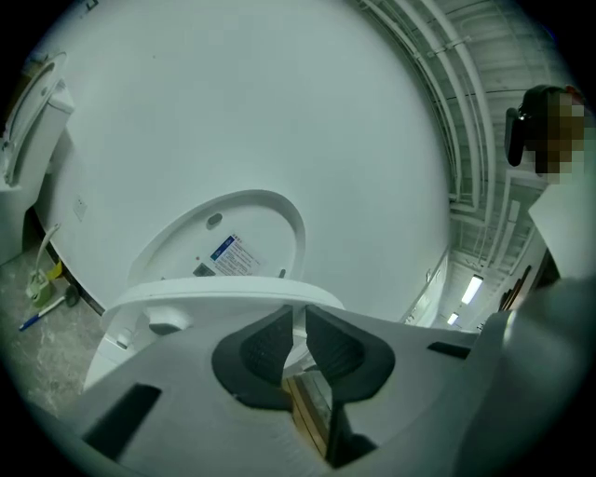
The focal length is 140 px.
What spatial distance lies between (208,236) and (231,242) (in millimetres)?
63

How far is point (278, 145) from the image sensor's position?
0.378 m

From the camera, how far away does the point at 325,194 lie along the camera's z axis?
19.15 inches

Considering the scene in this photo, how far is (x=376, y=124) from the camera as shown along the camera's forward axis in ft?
1.666

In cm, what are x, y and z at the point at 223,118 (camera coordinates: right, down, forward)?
(-21.0, -33.3, 30.2)

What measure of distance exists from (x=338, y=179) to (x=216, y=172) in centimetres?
40.9

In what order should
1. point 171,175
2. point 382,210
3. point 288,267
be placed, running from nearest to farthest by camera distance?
point 171,175 < point 288,267 < point 382,210

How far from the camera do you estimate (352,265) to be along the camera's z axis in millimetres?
651

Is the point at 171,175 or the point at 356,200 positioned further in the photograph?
the point at 356,200

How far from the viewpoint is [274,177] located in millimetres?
398

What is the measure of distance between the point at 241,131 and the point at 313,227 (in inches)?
15.12

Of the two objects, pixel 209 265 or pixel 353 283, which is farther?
pixel 353 283

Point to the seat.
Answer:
[213, 290]

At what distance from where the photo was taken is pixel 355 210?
1.865 ft

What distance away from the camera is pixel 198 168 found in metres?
0.314

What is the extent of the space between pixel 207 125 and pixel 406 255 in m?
1.294

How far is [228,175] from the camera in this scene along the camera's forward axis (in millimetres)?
354

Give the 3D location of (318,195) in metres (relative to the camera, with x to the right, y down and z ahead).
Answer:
(0.069, -0.142, 0.474)
